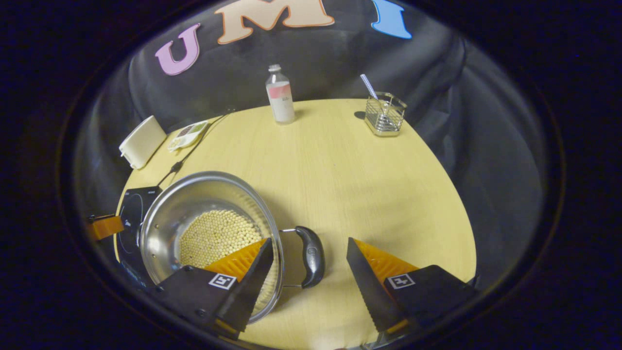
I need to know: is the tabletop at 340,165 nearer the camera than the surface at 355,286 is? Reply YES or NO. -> NO
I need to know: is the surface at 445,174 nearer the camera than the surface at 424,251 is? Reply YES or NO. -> NO
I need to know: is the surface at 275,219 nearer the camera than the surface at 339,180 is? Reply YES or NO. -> YES
